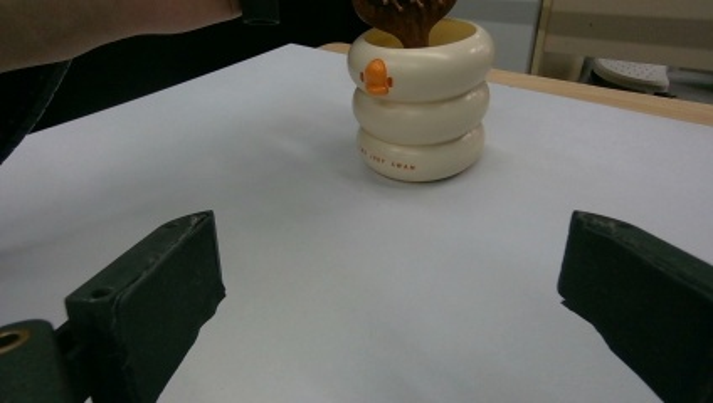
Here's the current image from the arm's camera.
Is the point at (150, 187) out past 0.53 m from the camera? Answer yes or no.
No.
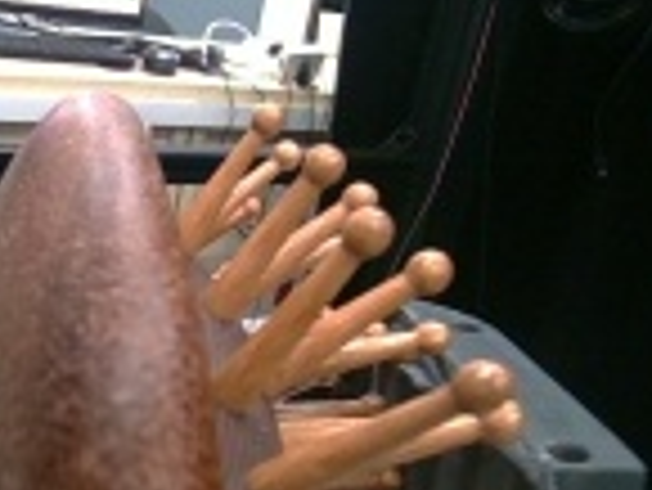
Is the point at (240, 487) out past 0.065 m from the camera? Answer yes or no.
Yes.
